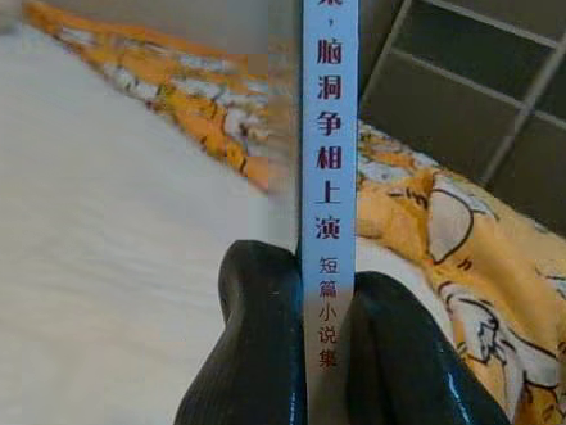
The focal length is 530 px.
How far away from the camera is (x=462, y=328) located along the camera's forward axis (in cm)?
70.2

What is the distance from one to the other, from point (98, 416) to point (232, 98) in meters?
0.977

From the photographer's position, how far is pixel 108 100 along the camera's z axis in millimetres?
965

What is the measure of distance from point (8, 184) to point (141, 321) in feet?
0.881

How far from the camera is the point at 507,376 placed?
0.728 m

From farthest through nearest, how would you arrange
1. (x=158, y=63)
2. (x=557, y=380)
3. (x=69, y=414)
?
(x=158, y=63) → (x=557, y=380) → (x=69, y=414)

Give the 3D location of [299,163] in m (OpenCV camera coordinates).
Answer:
(0.003, -0.008, 0.088)

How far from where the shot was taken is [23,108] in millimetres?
823

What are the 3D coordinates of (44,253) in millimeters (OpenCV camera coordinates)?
(-242, 42, 521)

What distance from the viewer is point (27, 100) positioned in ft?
2.802

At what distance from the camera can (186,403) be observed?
0.066 m

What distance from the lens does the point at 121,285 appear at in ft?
1.706

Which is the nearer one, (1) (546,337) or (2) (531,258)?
(1) (546,337)

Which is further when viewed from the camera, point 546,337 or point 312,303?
point 546,337

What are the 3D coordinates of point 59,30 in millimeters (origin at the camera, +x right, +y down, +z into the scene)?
(-537, -437, 1257)

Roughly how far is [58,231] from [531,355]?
69.2 cm

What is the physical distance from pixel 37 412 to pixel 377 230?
0.596 meters

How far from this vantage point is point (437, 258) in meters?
0.829

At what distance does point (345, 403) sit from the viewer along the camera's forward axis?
89 mm

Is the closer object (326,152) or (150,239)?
(326,152)

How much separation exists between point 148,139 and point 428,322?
851 mm

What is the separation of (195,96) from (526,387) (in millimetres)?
850

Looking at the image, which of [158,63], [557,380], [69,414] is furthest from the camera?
[158,63]
